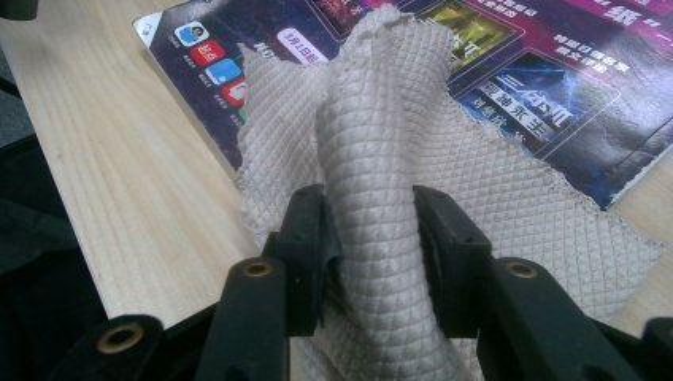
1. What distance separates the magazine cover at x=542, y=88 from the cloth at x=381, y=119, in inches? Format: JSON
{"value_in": 4.0}
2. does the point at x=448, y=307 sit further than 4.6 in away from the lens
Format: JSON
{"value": false}
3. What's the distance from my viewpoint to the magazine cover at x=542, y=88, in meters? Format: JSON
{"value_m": 0.140}
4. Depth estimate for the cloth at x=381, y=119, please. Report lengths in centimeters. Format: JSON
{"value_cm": 7.5}
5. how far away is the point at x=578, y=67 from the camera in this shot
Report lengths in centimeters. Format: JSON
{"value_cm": 14.4}
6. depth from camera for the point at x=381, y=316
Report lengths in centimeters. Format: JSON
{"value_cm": 7.1}
